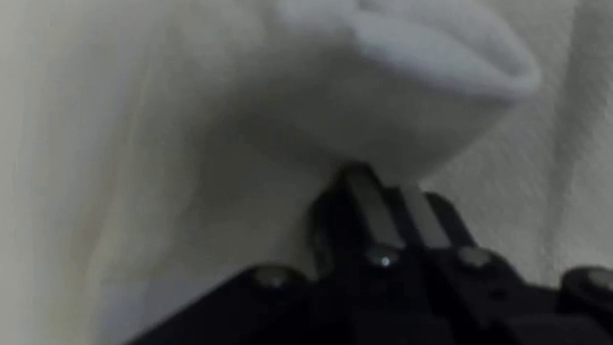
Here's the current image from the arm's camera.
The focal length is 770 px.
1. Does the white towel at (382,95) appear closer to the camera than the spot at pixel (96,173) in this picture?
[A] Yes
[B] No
A
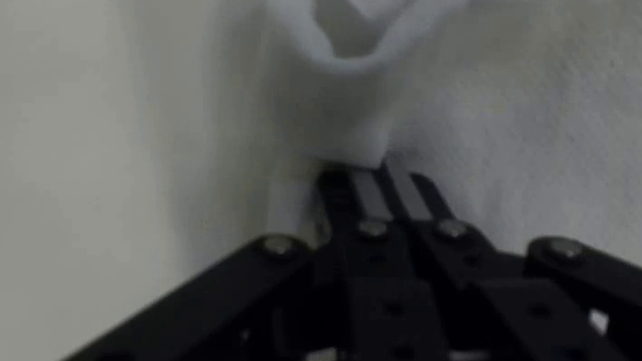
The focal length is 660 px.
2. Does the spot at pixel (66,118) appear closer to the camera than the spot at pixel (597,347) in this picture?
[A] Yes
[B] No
B
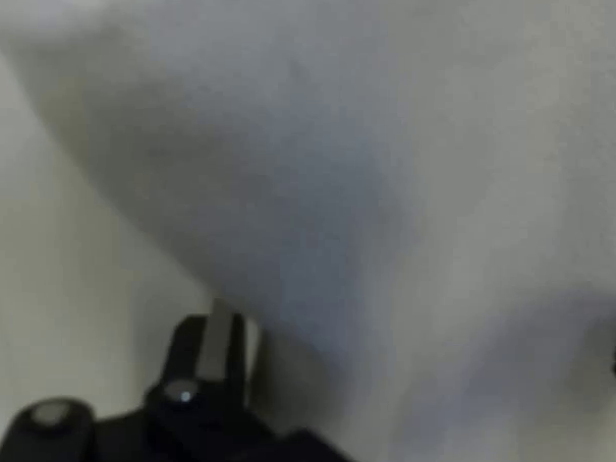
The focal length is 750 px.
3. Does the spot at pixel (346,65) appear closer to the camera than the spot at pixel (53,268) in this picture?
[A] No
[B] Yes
B
